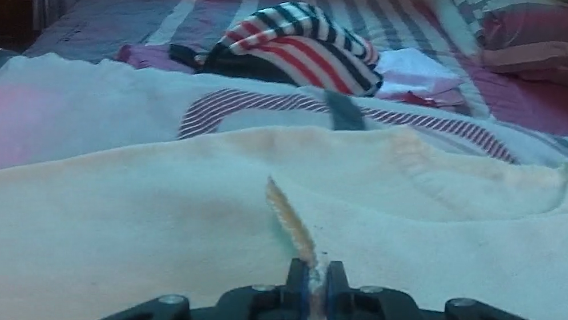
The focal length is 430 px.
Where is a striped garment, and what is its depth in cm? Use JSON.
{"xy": [289, 43], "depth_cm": 72.6}
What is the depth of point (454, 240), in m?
0.233
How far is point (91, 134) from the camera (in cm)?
25.4
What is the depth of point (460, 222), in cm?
24.4
